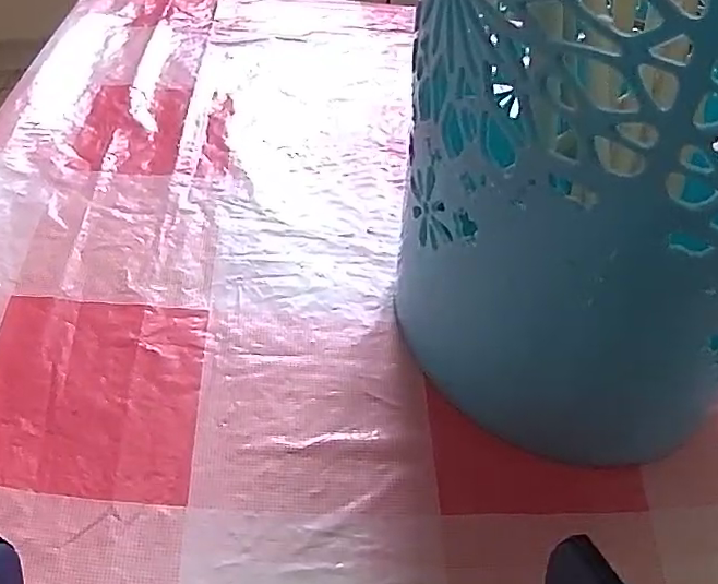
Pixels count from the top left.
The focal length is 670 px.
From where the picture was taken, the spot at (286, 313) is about 6.9in away.
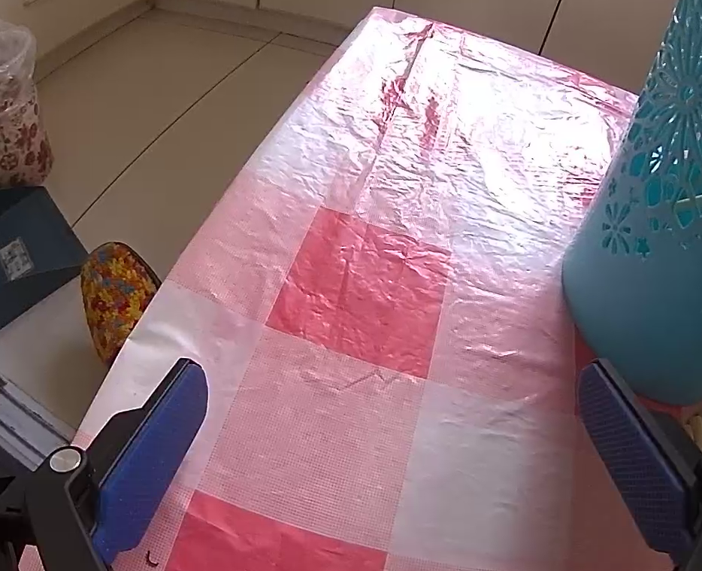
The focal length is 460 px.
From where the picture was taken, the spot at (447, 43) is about 11.1in away.
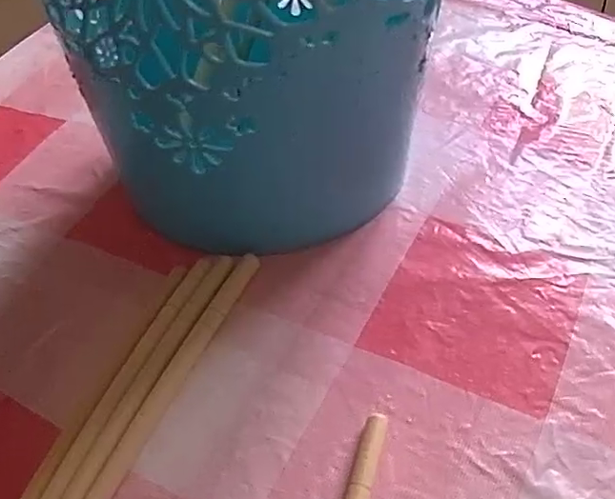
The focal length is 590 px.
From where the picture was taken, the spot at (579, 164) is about 8.2in away.
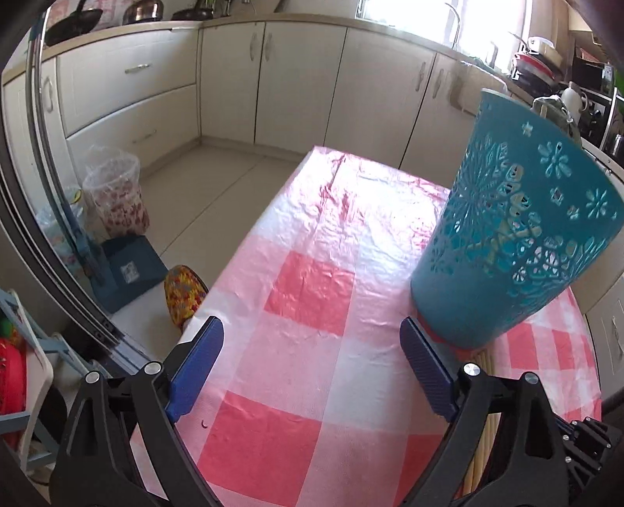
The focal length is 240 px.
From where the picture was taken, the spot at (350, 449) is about 3.9in away.
